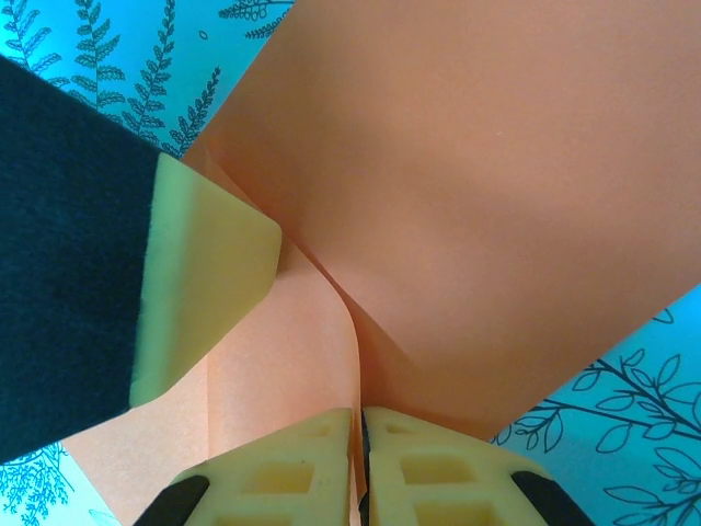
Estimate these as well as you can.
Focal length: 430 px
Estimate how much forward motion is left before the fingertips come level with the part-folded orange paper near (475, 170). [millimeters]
13 millimeters
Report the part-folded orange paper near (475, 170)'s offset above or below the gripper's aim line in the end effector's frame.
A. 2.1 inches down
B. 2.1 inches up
B
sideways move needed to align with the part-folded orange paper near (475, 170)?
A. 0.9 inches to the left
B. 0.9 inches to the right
B
